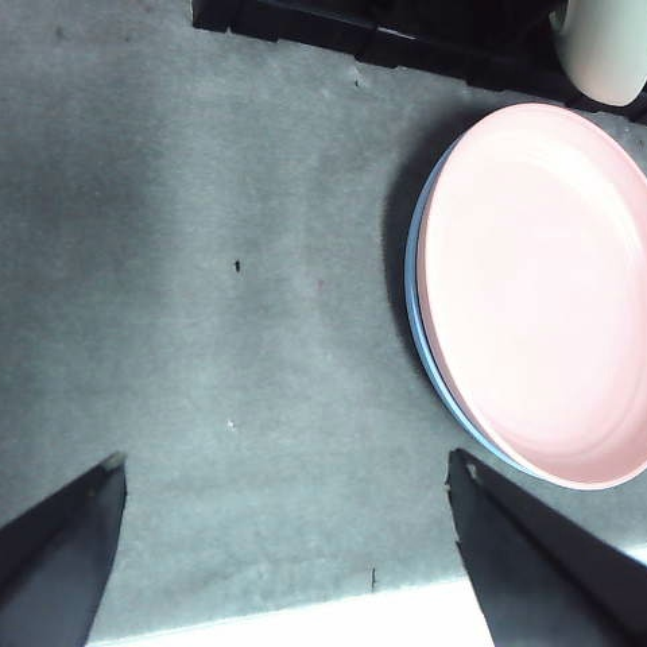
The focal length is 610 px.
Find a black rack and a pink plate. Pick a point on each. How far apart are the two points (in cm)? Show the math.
Black rack: pixel (492, 43), depth ≈ 33.7 cm
Pink plate: pixel (556, 303), depth ≈ 34.9 cm
Gap in the image plane ≈ 14.8 cm
Depth gap = 34.9 - 33.7 = 1.2 cm
Distance = √(gap in the image plane² + depth gap²) = √(14.8² + 1.2²) = 14.8 cm
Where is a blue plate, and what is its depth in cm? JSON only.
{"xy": [411, 297], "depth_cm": 29.0}
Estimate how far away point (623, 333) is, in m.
0.365
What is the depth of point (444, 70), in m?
0.343
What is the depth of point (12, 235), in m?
0.244
